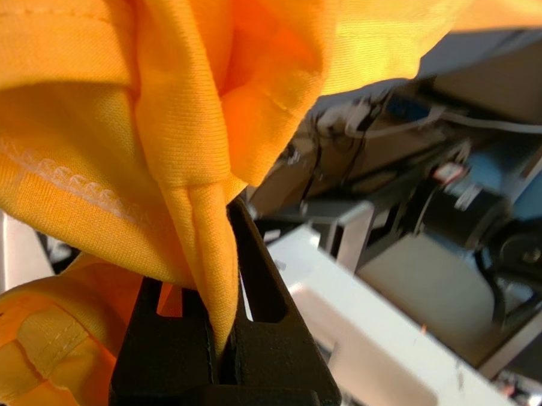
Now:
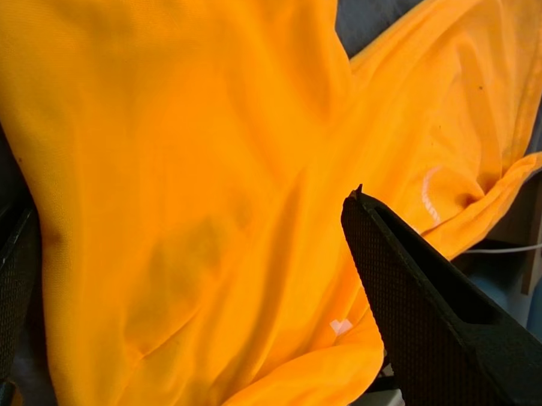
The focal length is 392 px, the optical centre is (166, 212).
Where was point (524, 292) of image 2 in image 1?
[523, 176]
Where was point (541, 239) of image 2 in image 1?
out of view
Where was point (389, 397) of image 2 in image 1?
[349, 208]
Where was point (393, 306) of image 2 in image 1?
on the gripper
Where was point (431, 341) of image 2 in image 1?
on the gripper
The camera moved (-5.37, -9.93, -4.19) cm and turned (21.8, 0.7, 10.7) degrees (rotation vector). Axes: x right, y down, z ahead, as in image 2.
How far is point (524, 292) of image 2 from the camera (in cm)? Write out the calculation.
Match in image 1: (523, 176)
Lens distortion: too large to triangulate
Estimated depth ≈ 107.3 cm
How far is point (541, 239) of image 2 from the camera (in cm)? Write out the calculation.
Match in image 1: out of view, so can't triangulate
Estimated depth ≈ 99.6 cm
